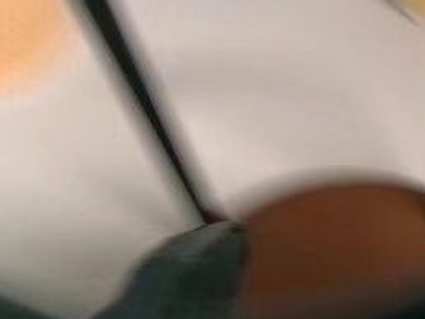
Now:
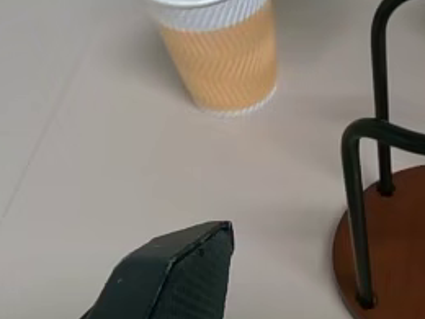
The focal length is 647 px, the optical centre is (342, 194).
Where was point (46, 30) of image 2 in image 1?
out of view
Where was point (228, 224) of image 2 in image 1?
on the gripper
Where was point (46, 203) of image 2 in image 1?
out of view
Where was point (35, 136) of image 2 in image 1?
out of view
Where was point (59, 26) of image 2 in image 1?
out of view
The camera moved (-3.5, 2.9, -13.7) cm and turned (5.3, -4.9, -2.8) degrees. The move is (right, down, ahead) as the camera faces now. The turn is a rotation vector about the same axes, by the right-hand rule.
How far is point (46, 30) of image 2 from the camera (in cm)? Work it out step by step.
In image 1: out of view, so can't triangulate
Estimated depth ≈ 45.2 cm
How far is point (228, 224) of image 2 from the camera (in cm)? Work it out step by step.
In image 1: it moves with the camera, so can't triangulate
Estimated depth ≈ 10.5 cm
